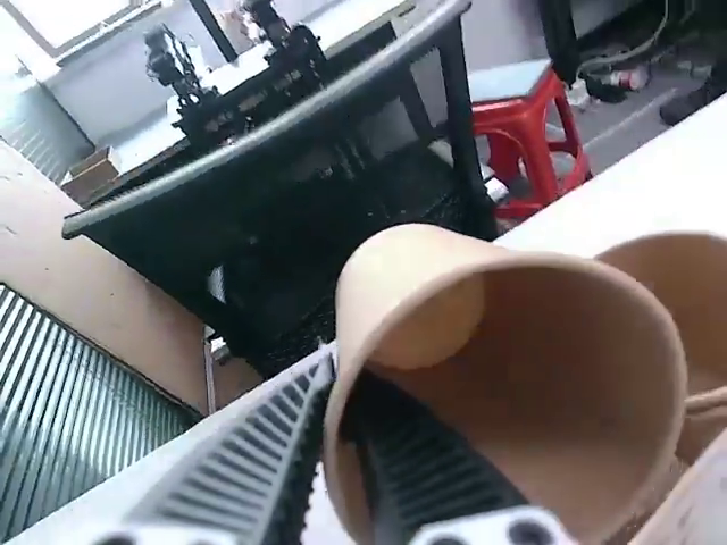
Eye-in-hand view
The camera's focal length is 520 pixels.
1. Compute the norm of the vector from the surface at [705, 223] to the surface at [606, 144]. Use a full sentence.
The direct distance between the surface at [705, 223] and the surface at [606, 144] works out to 134.7 centimeters.
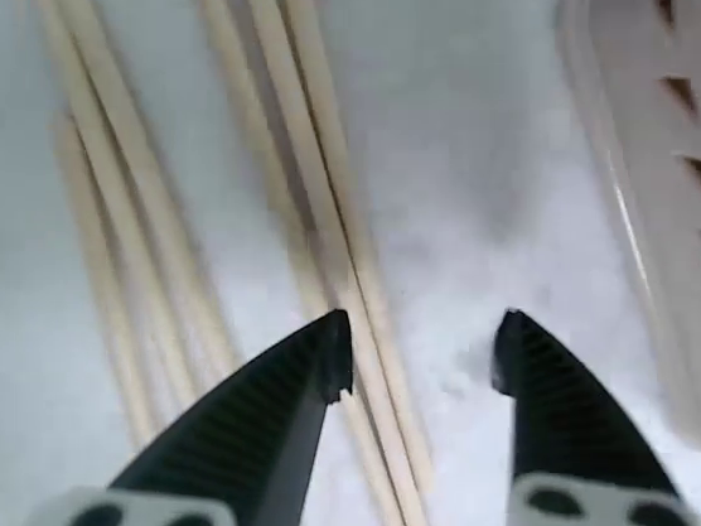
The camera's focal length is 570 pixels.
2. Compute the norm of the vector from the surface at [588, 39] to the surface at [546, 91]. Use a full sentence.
The direct distance between the surface at [588, 39] and the surface at [546, 91] works out to 1.7 centimeters.
